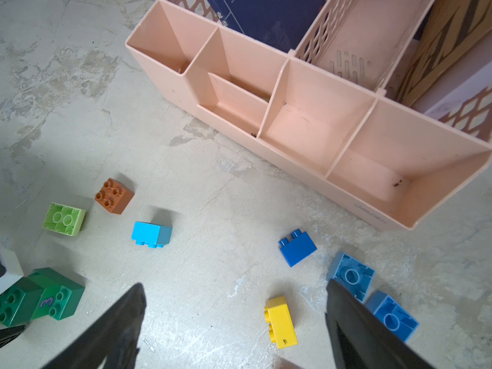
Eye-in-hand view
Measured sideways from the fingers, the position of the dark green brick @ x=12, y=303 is 22.4 cm left.
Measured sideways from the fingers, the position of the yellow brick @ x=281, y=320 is 4.1 cm right.
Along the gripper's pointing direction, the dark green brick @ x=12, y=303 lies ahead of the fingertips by 7.0 cm.
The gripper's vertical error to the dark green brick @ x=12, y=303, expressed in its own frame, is 10.5 cm down.
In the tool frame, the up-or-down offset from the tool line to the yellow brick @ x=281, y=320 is 10.5 cm down.
